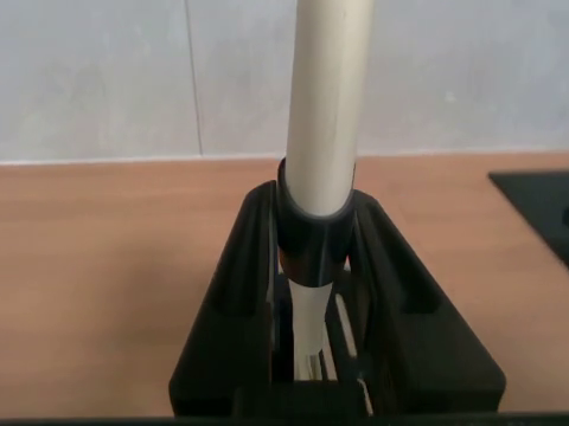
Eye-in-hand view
does point [152, 282] sit closer to the lens than point [262, 39] does
Answer yes or no.
Answer: Yes
Say whether point [25, 381] sits closer to the lens than point [234, 42] does. Answer yes or no.
Answer: Yes
How far from the camera would you say point [500, 230] is (inches)?
Answer: 23.8 inches
If I'm looking through this camera, how far away is point [64, 82] (inches)?
Answer: 22.7 inches
Estimate the camera's range to point [213, 199]. Measure in inches.
Answer: 23.1 inches
